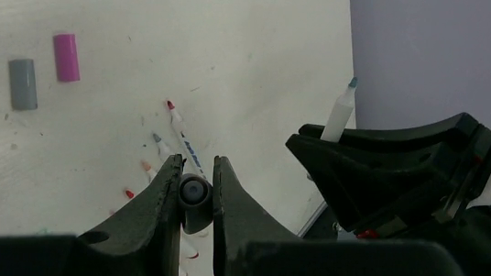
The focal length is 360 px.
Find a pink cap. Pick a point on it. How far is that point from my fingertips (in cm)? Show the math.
Where the fingertips would meet: pixel (204, 161), depth ≈ 14.8 cm
Pink cap: pixel (65, 43), depth ≈ 22.9 cm
Forward = object depth − fingertip depth = 22.9 − 14.8 = 8.1 cm
Right of the fingertips ≈ -9.4 cm
Down from the fingertips ≈ -6.2 cm
Distance = √(forward² + right² + down²) = √(8.1² + (-9.4)² + (-6.2)²) = 13.9 cm
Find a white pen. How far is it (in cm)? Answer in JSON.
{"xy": [177, 122], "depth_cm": 31.1}
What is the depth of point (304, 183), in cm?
53.0
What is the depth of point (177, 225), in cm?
10.7
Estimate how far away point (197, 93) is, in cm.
33.5
